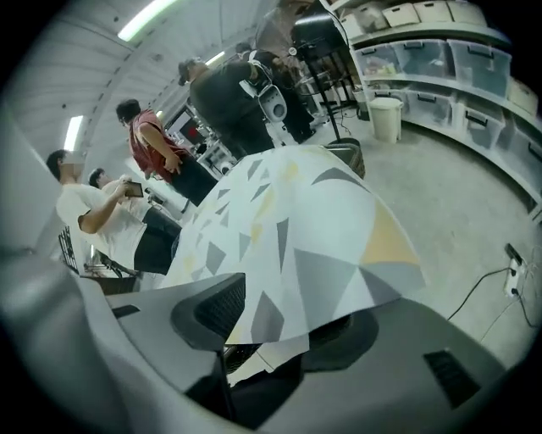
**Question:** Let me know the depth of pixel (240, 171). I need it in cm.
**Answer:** 53.7 cm

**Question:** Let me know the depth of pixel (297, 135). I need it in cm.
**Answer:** 187.2 cm

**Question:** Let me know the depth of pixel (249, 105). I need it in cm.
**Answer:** 82.1 cm

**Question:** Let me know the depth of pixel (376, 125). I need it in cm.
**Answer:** 91.5 cm

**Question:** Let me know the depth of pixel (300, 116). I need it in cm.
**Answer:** 168.6 cm

